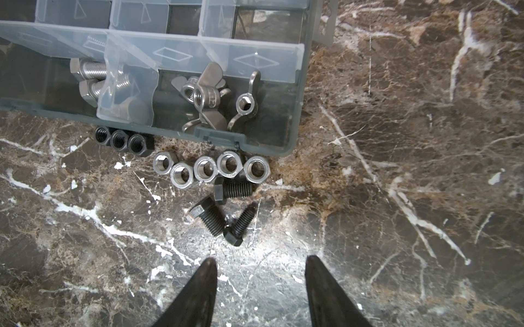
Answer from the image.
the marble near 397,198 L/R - right
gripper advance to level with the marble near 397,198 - 6.6 cm
